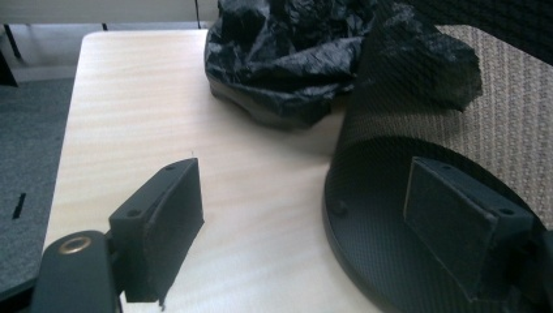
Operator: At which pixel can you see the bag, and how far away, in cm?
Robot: (287, 59), 25.9 centimeters
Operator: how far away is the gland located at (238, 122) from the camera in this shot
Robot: no gland in view
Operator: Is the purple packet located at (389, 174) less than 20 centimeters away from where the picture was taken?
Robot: can't see any purple packet
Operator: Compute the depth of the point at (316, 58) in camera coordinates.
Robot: around 25.8 centimeters
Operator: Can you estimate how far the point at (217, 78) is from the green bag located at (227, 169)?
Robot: green bag not visible
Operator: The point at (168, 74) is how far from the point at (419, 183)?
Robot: around 34.4 centimeters
